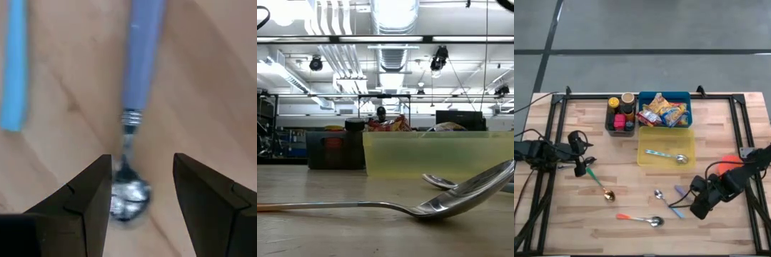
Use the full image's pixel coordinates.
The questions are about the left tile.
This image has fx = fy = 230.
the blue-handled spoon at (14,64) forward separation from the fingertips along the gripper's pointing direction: 0.049 m
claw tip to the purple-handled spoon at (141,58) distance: 0.056 m
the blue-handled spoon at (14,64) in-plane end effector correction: left by 0.077 m; up by 0.043 m
